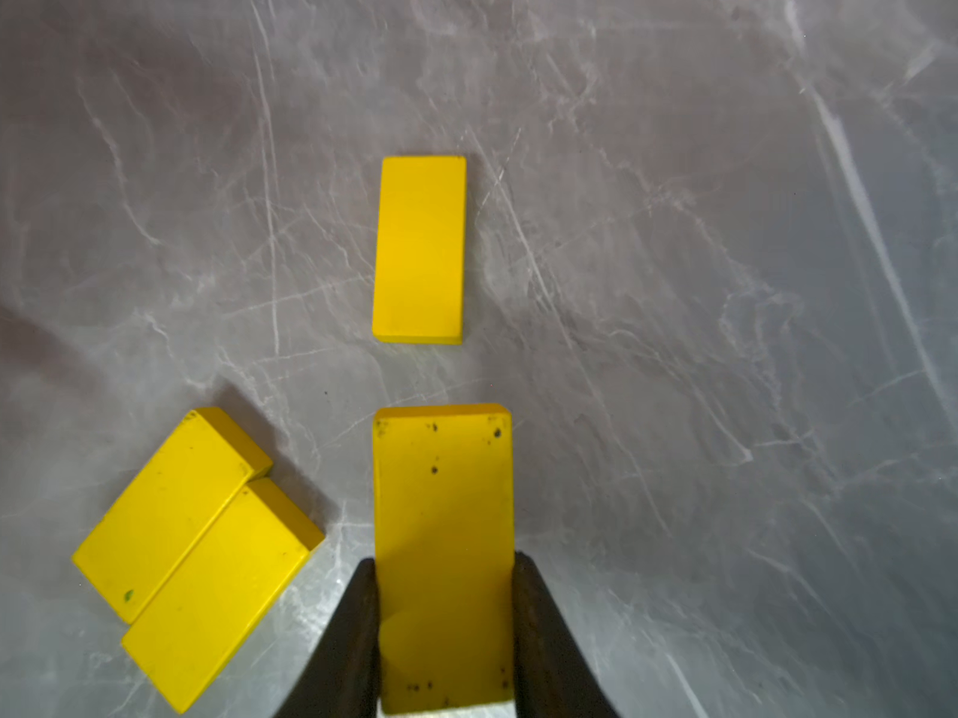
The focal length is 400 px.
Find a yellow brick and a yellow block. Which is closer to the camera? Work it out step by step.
Yellow brick: pixel (208, 459), depth ≈ 13.4 cm
Yellow block: pixel (443, 450), depth ≈ 9.3 cm
Comparison: 9.3 < 13.4
Closer to the camera: yellow block
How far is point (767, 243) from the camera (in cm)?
14.8
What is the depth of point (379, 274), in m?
0.140
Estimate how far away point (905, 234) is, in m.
0.148
